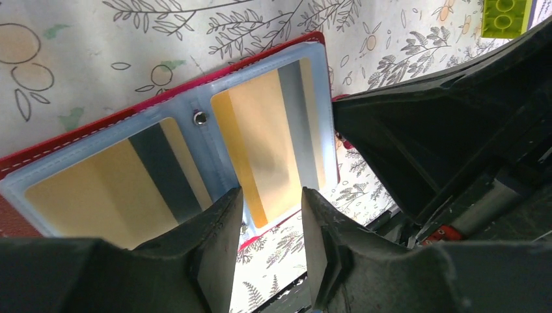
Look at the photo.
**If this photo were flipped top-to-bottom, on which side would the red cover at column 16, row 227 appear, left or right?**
left

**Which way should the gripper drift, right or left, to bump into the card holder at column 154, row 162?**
left

